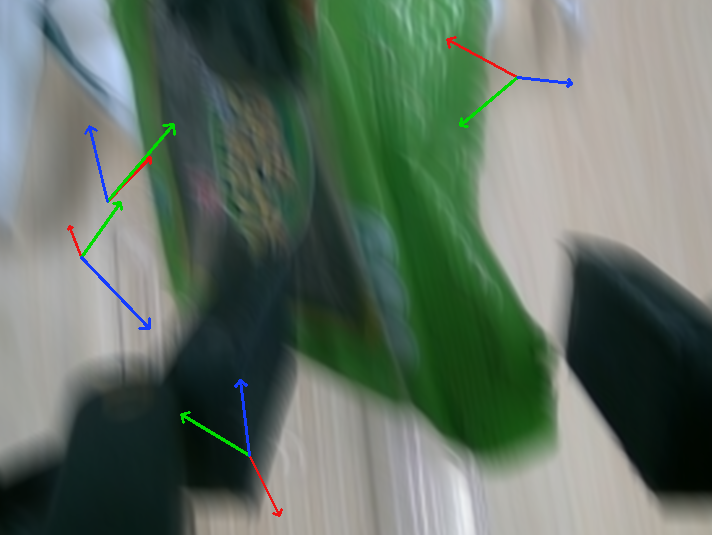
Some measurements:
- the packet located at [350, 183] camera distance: 3.6 inches.
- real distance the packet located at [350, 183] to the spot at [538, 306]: 12.2 inches.
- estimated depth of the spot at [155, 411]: 2.5 inches.
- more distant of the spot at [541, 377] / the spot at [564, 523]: The spot at [564, 523].
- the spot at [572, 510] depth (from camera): 14.0 inches.
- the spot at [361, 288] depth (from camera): 4.4 inches.
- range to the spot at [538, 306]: 14.6 inches.
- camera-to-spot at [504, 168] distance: 15.0 inches.
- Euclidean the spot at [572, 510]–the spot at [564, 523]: 0.4 inches.
